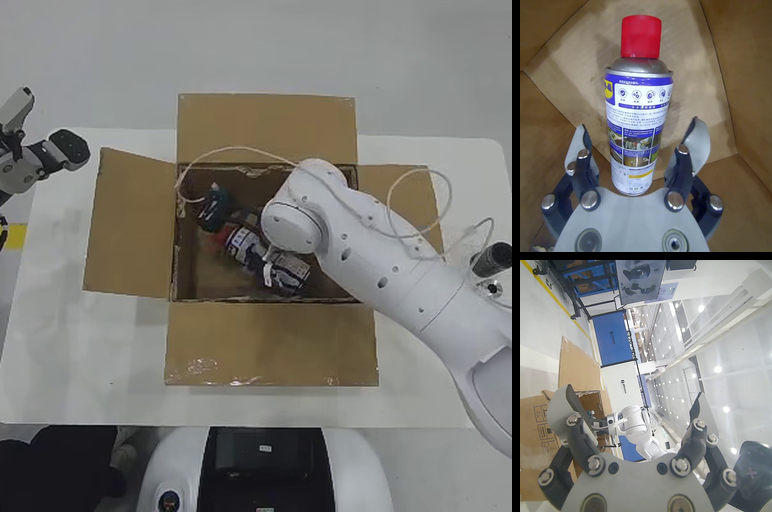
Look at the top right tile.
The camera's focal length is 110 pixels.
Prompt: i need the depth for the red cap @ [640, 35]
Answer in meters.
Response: 0.073

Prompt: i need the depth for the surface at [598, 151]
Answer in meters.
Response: 0.206

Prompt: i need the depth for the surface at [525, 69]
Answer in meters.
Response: 0.126

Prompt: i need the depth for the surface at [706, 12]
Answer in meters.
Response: 0.099

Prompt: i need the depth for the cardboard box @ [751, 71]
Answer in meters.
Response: 0.090

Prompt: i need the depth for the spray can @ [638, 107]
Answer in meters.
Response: 0.073

